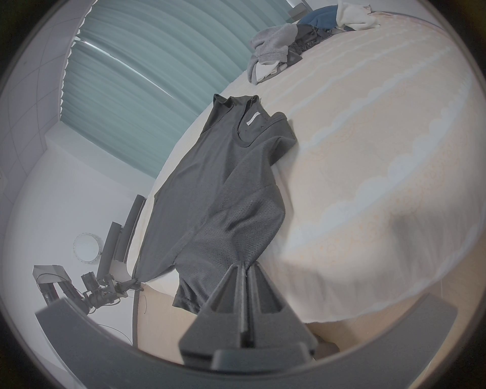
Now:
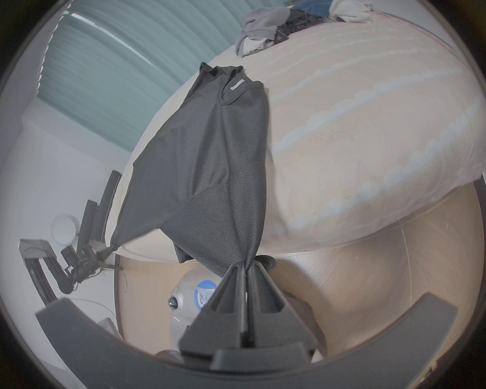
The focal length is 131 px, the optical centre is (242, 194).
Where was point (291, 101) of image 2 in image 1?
[329, 148]
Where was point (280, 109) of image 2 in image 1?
[316, 162]
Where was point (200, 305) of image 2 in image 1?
hidden
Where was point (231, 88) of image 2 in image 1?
[247, 123]
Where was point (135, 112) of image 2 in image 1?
[157, 140]
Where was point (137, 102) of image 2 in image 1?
[159, 131]
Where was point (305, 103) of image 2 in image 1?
[351, 155]
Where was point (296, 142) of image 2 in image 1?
[344, 224]
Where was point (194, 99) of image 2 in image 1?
[210, 135]
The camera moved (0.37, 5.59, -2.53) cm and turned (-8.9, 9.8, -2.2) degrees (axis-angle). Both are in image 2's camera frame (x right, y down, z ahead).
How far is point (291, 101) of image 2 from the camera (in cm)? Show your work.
Same point in image 1: (329, 148)
Lens distortion: too large to triangulate
Depth by eye ~ 12.8 cm
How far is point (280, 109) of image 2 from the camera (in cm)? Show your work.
Same point in image 1: (316, 162)
Lens distortion: too large to triangulate
Depth by eye ~ 13.2 cm
